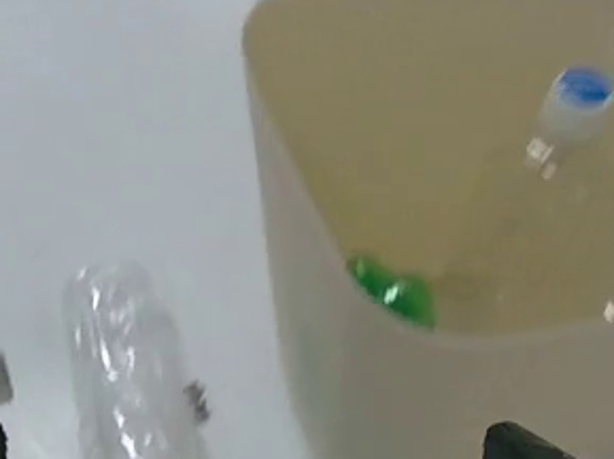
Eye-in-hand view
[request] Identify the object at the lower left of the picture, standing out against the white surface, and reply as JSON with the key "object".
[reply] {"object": "clear plastic bottle"}
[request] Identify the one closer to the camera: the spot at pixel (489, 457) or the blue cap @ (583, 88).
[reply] The spot at pixel (489, 457)
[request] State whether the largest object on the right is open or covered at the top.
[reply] It is open at the top.
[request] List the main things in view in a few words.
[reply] bin, clear bottle, blue-capped bottle, shiny green object
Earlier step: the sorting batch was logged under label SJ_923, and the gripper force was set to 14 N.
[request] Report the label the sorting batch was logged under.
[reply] The sorting batch was logged under label SJ_923.
